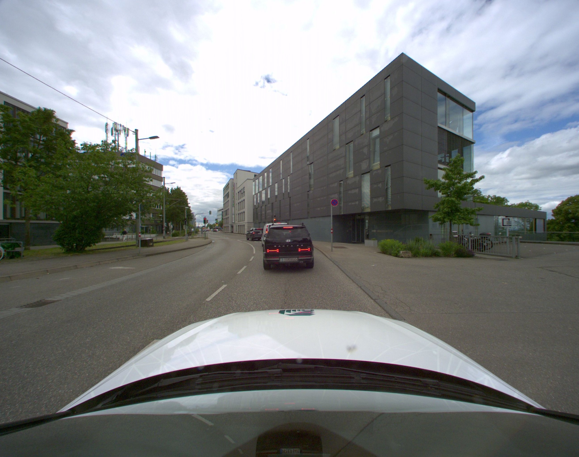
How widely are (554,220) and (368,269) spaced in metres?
67.3

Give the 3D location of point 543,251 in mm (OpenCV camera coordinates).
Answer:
(16188, 1558, 14029)

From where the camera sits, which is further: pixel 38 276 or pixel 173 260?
pixel 173 260

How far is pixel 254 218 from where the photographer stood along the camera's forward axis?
50.1m

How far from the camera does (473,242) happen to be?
1307cm

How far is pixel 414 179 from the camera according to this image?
1508 centimetres

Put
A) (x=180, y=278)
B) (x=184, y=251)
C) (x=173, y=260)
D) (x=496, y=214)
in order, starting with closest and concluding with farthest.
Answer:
(x=180, y=278)
(x=173, y=260)
(x=184, y=251)
(x=496, y=214)

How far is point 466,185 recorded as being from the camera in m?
10.7

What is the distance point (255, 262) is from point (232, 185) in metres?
68.5

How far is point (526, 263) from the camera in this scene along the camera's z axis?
9.08 meters

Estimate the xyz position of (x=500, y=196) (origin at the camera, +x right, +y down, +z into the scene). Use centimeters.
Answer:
(5875, -855, 6136)

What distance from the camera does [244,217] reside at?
61.7 metres

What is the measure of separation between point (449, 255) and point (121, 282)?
14.1 metres

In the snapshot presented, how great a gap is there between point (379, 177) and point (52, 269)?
1821 centimetres

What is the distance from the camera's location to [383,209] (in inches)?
632

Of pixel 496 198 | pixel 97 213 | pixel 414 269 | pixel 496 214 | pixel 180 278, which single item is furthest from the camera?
pixel 496 198

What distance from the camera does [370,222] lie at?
21147 mm

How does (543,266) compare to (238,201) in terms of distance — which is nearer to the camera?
(543,266)

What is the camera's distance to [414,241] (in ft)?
42.7

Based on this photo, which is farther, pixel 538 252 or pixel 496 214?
pixel 496 214

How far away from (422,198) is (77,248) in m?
22.5

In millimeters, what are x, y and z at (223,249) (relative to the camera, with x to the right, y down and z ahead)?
(-5639, 1748, 17492)

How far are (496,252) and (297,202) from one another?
20.7 metres
